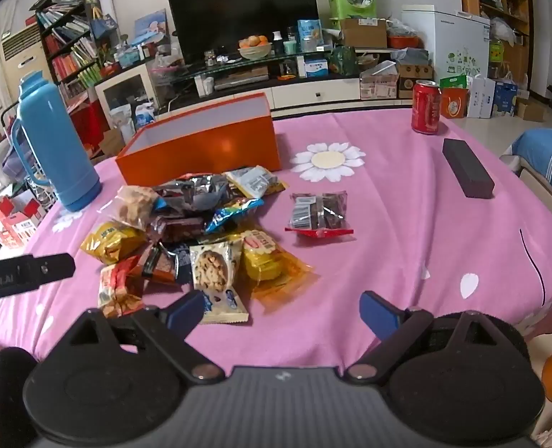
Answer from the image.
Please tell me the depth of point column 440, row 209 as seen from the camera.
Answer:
1.0 feet.
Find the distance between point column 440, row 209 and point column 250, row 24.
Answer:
5.8 feet.
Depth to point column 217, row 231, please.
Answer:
1.0 feet.
